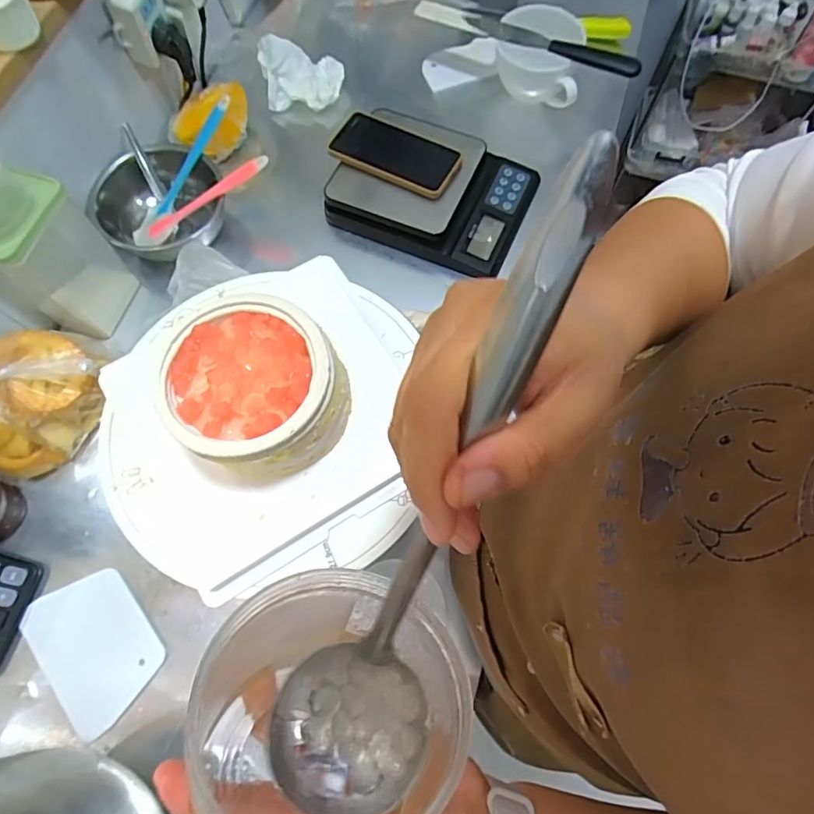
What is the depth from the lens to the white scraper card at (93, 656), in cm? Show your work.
Opposite edges: (47, 593), (117, 722)
Real span across the line of sight ≈ 14.8 cm
Span in pixels = √((117 − 47)² + (722 − 593)²) = 147 px
Focal length ≈ 500 px
Depth = focal length × real span ÷ span in pixels = 500 × 14.8 ÷ 147 = 50.3 cm
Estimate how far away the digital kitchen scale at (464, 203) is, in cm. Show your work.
Opposite edges: (328, 145), (524, 217)
Real span across the line of sight ≈ 27.3 cm
Span in pixels = √((524 − 328)² + (217 − 145)²) = 209 px
Depth = focal length × real span ÷ span in pixels = 500 × 27.3 ÷ 209 = 65.3 cm
